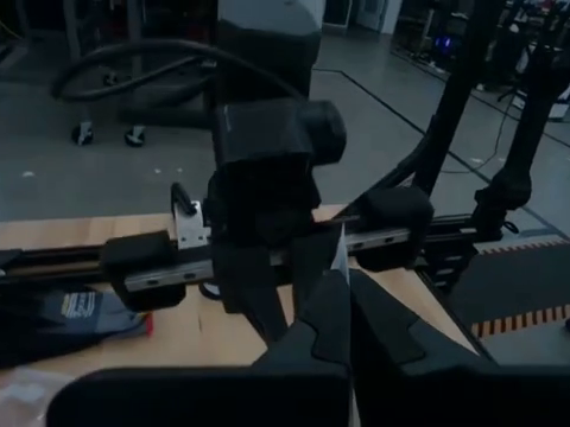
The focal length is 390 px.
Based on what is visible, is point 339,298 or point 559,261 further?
point 559,261

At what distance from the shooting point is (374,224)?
0.228 metres

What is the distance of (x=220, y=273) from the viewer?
20.7 centimetres

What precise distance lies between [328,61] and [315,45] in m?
5.408

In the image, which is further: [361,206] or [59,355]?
[59,355]

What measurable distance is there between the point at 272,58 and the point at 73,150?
8.418 ft

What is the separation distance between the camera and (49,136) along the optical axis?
2.538 metres

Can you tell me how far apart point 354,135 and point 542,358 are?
2.227 metres

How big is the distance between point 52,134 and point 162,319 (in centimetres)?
246.8

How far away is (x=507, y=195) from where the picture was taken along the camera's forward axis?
30.50 inches

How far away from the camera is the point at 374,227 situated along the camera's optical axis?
230mm

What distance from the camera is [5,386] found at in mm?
477

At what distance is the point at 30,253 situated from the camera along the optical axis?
2.122 ft

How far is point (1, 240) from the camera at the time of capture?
2.254 ft

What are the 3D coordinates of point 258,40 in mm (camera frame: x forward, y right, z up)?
(216, -14, 96)

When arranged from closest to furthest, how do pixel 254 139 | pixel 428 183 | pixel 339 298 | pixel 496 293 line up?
1. pixel 339 298
2. pixel 254 139
3. pixel 428 183
4. pixel 496 293

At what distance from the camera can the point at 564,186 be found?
9.495 feet

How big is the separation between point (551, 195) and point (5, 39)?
4.608 m

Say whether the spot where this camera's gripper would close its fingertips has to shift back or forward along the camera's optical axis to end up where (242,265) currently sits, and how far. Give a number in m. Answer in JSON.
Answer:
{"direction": "forward", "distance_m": 0.096}

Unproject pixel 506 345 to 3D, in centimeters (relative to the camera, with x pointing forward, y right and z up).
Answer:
(148.1, 90.1, -53.9)

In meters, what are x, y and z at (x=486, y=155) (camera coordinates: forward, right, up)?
(3.165, 1.731, 0.495)

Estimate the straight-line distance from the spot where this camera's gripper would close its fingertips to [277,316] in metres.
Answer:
0.094

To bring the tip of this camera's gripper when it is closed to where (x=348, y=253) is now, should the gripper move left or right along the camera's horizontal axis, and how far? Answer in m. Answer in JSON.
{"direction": "right", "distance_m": 0.023}

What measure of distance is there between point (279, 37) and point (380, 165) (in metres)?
2.728

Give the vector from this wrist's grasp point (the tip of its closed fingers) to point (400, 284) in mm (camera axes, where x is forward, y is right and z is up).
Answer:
(605, 202, -114)

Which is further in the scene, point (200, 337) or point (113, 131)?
point (113, 131)

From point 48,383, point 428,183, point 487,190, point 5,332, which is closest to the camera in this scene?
point 48,383
